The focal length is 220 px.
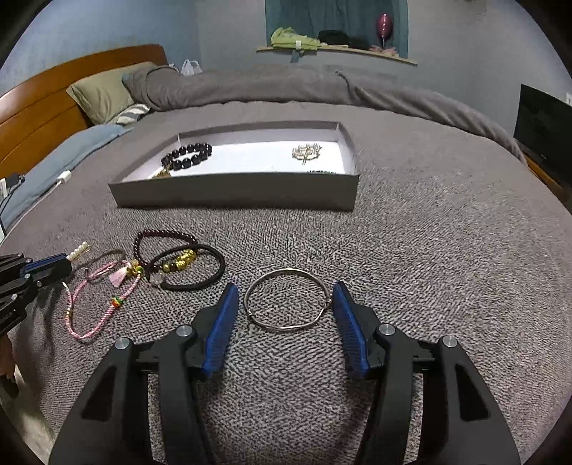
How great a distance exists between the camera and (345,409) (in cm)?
7.6

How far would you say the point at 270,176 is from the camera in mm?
181

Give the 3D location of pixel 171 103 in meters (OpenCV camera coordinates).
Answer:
(-0.515, -0.604, 0.791)

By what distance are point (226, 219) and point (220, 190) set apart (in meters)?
0.030

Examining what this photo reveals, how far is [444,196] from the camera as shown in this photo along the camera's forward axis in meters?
0.201

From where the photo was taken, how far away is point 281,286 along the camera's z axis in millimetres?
131

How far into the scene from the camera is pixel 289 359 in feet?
0.308

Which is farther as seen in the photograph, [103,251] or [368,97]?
[368,97]

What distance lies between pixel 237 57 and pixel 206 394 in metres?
2.619

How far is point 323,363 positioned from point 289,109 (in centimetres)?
63.7

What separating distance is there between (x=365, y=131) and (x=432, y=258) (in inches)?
13.61

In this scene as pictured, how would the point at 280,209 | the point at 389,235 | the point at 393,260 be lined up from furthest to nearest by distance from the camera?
the point at 280,209
the point at 389,235
the point at 393,260

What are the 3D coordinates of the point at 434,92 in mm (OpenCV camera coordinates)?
(570, -538, 551)

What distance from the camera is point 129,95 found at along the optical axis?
2.594ft

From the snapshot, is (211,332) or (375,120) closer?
(211,332)

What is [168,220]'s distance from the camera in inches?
7.67

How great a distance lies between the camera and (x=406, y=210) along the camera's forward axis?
7.29 inches

